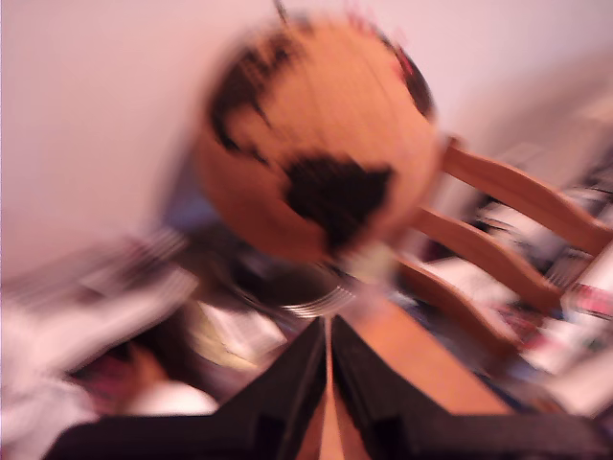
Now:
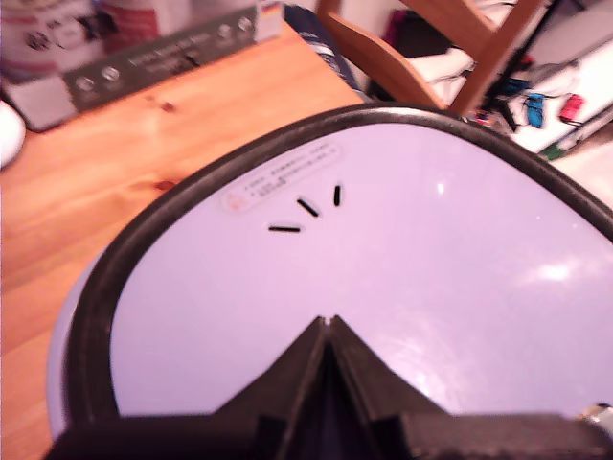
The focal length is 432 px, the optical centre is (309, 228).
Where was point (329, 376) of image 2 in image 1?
on the gripper
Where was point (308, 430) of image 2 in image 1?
on the gripper
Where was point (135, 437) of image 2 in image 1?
on the gripper
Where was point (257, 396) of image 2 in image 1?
on the gripper
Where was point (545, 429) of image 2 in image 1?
on the gripper
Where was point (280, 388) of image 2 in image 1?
on the gripper
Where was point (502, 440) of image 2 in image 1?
on the gripper
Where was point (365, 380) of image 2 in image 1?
on the gripper
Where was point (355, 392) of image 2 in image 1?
on the gripper
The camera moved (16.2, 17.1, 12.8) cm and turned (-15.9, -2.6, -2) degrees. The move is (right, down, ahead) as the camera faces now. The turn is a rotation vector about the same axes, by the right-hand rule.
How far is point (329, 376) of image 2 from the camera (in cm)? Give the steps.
In image 1: it moves with the camera, so can't triangulate
Depth by eye ≈ 11.7 cm
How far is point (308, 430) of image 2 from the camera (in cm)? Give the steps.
In image 1: it moves with the camera, so can't triangulate
Depth by eye ≈ 9.4 cm
